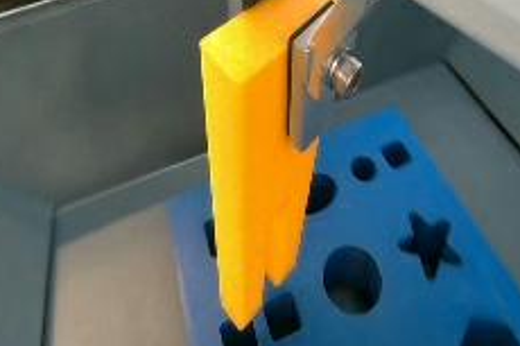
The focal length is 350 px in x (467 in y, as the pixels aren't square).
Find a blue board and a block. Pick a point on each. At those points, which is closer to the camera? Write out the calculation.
Blue board: at (396, 331), depth: about 24.0 cm
Block: at (261, 182), depth: about 15.2 cm
Compare the depths: 15.2 < 24.0
Answer: block
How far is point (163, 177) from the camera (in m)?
0.386
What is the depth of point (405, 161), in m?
0.326
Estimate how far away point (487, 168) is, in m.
0.365
